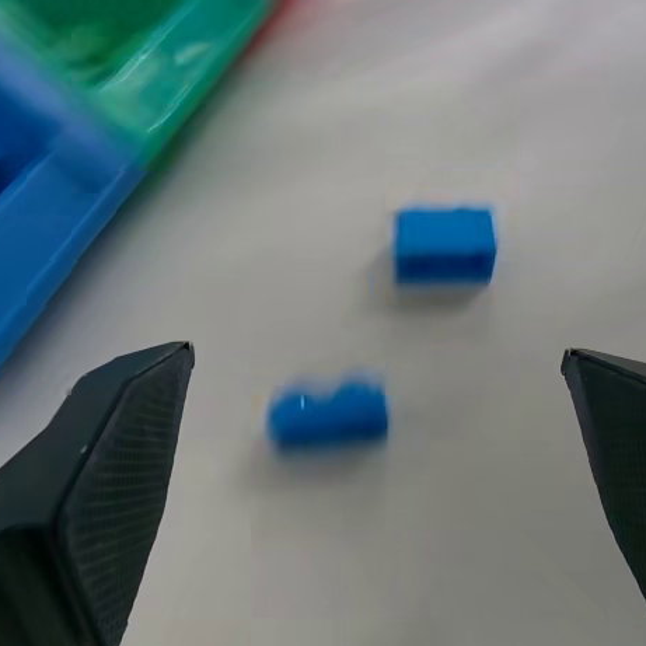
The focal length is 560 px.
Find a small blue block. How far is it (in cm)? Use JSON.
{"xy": [442, 244], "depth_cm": 17.8}
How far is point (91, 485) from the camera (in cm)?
6.2
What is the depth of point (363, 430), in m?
0.149
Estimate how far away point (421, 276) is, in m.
0.184
